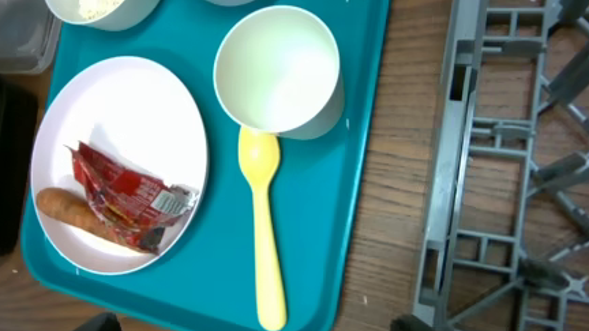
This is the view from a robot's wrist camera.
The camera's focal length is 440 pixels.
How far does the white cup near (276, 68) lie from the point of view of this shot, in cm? Roughly 28.6 cm.
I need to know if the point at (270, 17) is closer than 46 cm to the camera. yes
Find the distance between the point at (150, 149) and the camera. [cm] It's roughly 37.2 cm from the lens.
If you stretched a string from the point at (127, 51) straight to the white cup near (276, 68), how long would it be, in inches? The distance is about 7.3 in.
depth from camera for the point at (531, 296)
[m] It's 0.279 m away.
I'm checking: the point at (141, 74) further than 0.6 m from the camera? no
